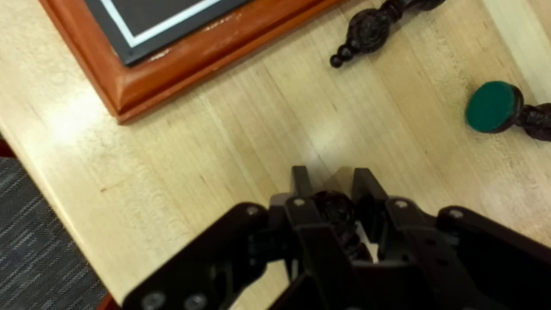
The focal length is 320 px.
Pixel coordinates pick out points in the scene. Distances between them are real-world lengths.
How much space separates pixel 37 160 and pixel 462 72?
0.237m

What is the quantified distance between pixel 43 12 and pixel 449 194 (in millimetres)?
239

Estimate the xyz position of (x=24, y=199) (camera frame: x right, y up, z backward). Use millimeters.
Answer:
(-841, -148, -1058)

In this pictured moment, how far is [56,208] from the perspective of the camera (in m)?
0.163

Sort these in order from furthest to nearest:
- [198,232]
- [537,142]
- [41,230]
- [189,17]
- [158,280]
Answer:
[41,230]
[537,142]
[198,232]
[189,17]
[158,280]

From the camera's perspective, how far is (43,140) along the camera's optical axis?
0.525ft

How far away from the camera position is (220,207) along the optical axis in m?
0.171

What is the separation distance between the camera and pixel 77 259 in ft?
3.562

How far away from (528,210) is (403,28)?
0.437 feet

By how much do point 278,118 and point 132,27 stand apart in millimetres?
82

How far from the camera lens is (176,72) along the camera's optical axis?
0.151m

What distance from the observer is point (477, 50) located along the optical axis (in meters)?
0.185

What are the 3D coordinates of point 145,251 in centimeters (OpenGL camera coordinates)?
(-6.9, -5.1, -16.7)

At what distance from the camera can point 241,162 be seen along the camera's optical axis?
0.171 metres

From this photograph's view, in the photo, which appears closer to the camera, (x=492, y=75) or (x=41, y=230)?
(x=492, y=75)

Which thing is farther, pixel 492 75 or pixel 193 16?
pixel 492 75

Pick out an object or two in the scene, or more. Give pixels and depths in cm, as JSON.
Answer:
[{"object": "chessboard", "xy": [193, 73], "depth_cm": 15.5}]

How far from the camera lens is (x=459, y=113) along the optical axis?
0.184m
